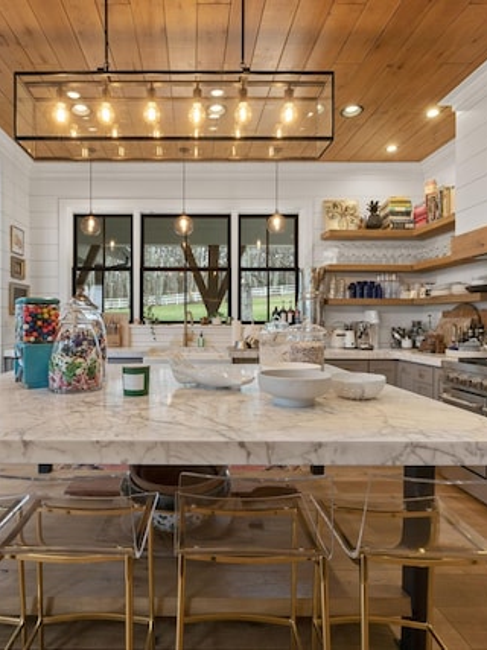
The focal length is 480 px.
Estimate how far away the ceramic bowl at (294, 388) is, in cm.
156.3
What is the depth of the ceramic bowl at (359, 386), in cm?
177.5
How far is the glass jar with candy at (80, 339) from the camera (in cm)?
187.3
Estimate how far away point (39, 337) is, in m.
1.983
